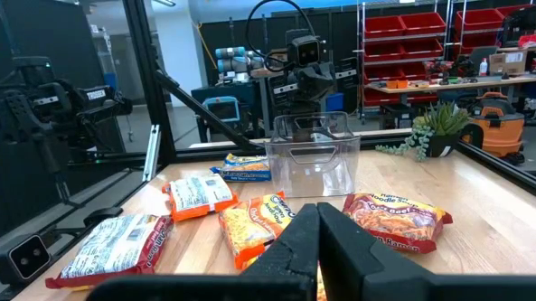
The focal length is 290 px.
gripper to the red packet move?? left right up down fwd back right by 123 mm, down by 136 mm, forward by 226 mm
